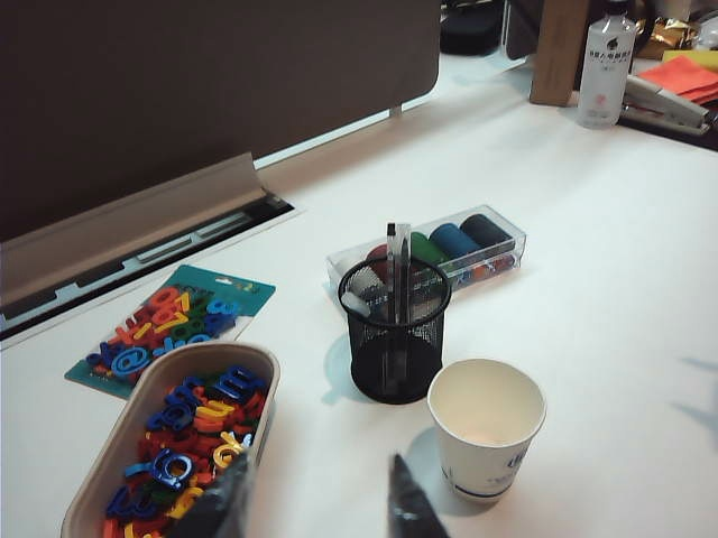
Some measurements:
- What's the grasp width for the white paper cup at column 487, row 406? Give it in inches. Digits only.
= 2.6
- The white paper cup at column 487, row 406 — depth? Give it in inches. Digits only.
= 15.0
